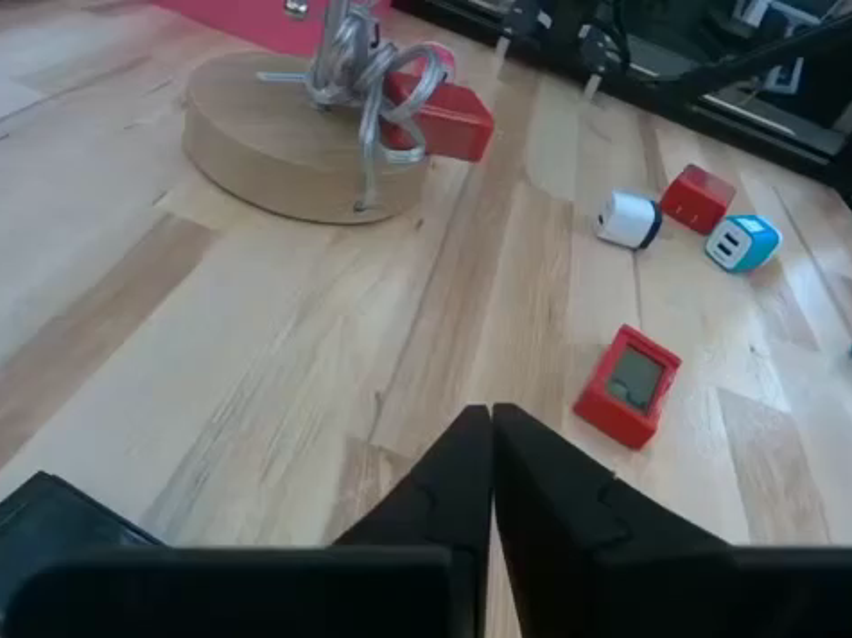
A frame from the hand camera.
Query: Which direction, left or right, would a camera pan that heads toward the red charger located at x=696, y=199?
Result: right
Query: On which side of the blue-white charger located at x=745, y=241, right or left as the camera sees it, should a brace go so it doesn't tip when the gripper pulls it sideways?
Result: left
